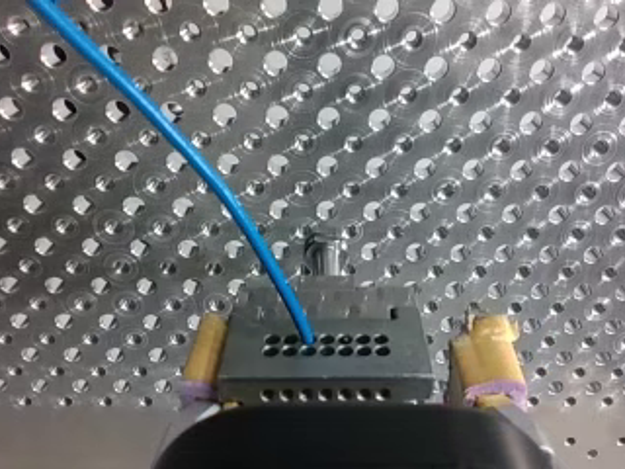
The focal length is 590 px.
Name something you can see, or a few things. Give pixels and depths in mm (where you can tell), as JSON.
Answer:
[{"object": "perforated table", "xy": [565, 145], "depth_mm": 234}, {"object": "thin blue cable", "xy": [196, 155]}, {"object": "grey connector block", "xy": [321, 372], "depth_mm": 125}]

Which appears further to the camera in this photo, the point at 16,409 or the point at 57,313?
the point at 16,409

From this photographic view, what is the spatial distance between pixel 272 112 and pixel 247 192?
36mm

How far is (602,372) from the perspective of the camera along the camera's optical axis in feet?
0.95

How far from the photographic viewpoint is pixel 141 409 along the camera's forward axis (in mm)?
306

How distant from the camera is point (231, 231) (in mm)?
255

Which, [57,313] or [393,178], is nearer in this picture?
[393,178]

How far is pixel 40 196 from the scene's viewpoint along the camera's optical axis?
0.25m

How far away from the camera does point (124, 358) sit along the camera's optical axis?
0.29 m

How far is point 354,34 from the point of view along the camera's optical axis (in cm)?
21.5

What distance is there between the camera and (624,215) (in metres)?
0.25

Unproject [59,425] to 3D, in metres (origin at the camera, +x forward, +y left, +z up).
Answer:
(0.312, 0.130, -0.099)

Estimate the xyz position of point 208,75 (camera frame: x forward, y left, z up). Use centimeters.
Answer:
(22.3, 3.9, 5.9)

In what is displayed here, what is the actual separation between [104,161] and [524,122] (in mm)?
167

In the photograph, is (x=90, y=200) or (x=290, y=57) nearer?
(x=290, y=57)

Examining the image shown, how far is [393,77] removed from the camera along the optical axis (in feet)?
0.73

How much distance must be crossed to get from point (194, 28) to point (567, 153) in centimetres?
15.2

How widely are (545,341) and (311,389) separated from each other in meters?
0.20
